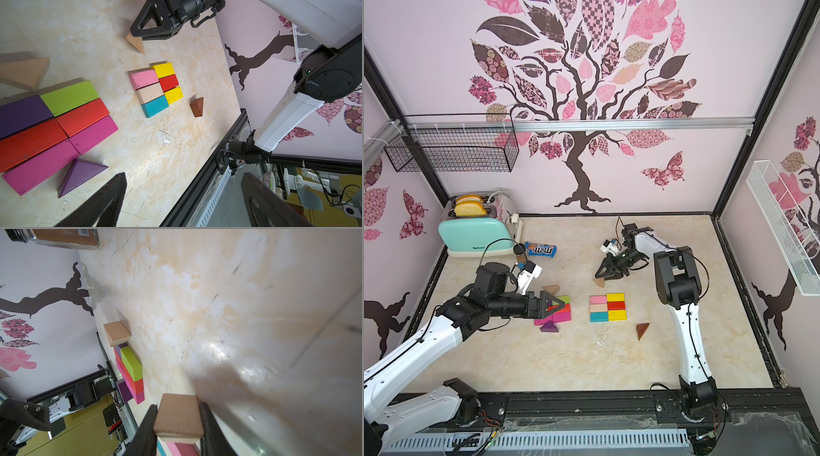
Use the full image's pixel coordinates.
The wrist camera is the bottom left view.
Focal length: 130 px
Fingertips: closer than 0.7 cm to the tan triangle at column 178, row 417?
Nope.

